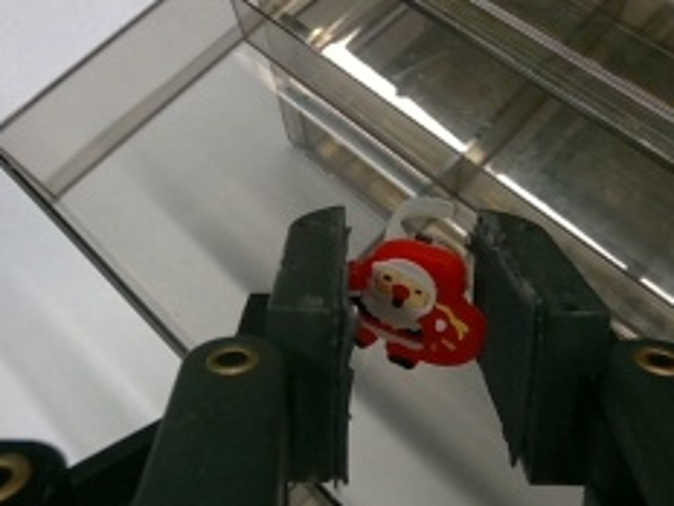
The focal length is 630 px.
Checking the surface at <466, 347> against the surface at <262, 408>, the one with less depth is the surface at <262, 408>.
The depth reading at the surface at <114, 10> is 0.277 m.
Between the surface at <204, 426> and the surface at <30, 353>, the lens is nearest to the surface at <204, 426>.
